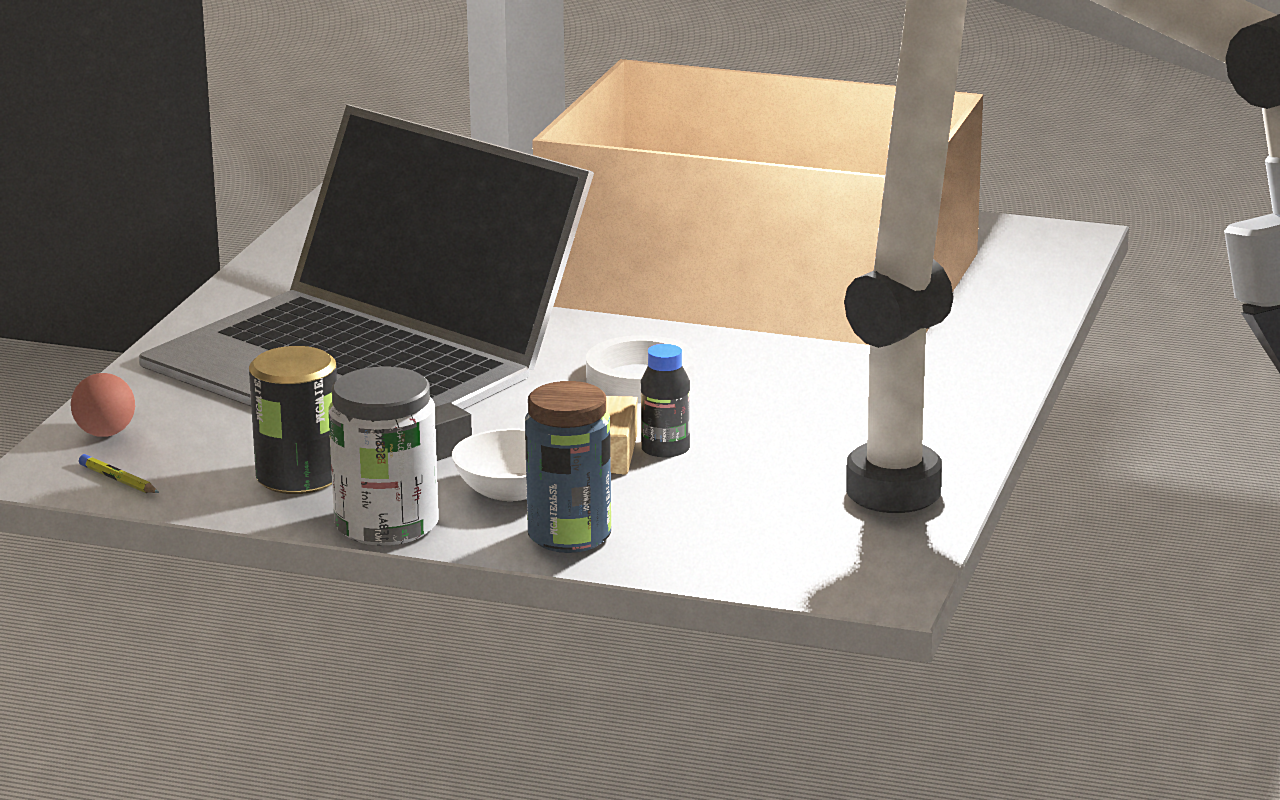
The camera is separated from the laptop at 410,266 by 3.0 m.
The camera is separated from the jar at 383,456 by 2.6 m.
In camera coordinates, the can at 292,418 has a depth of 2.7 m.
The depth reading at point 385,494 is 2.6 m.
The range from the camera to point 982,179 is 5.2 m.
